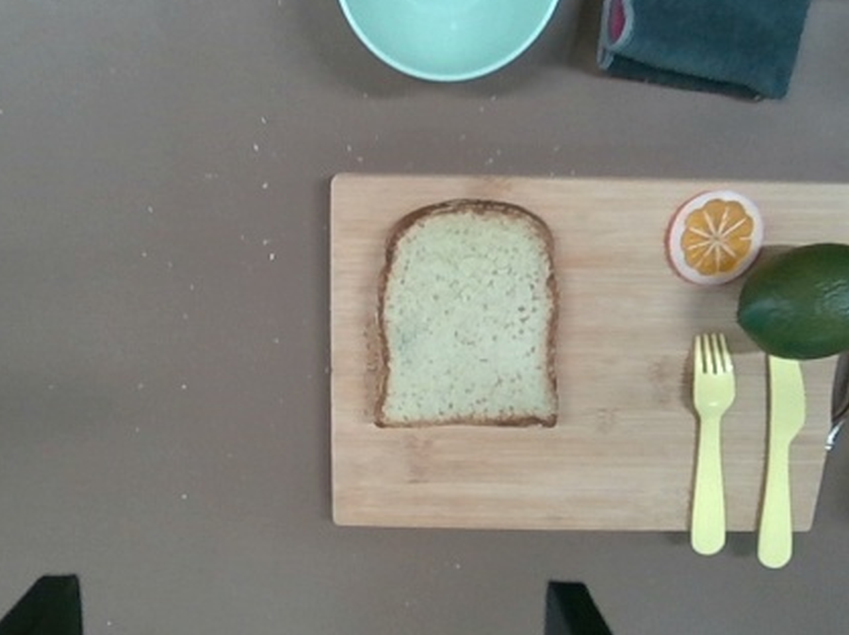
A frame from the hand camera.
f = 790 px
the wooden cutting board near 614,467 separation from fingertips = 40.3 cm.
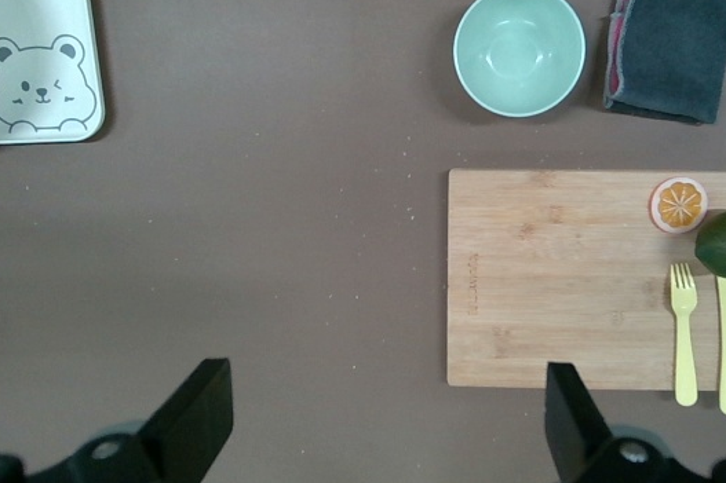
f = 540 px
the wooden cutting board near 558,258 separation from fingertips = 41.9 cm.
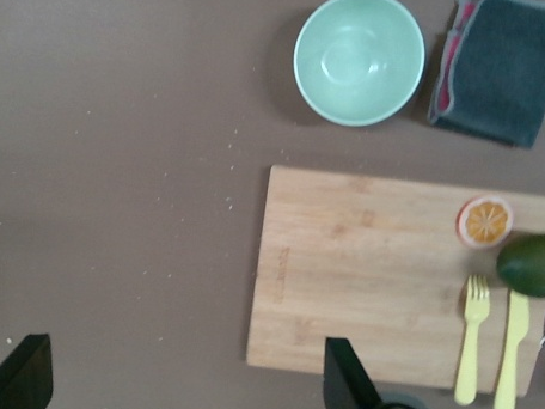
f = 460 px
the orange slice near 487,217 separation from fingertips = 43.6 cm.
